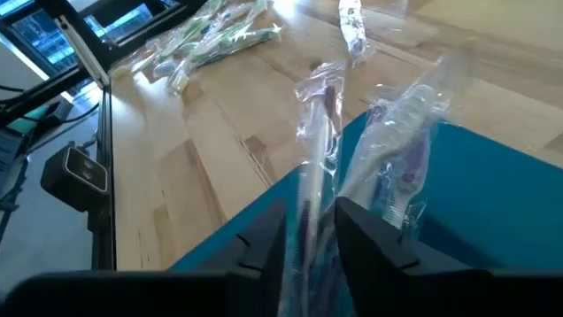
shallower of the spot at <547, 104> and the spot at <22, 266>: The spot at <547, 104>.
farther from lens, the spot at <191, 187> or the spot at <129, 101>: The spot at <129, 101>.
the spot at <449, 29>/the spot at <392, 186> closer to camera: The spot at <392, 186>.
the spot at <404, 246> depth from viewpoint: 66 mm.
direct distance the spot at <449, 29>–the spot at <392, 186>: 231 mm.
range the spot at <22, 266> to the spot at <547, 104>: 2375 mm.
